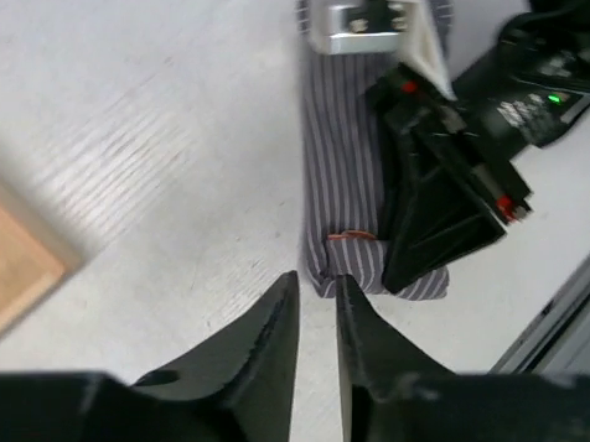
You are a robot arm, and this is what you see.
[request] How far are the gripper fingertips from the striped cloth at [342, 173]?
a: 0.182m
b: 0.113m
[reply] a
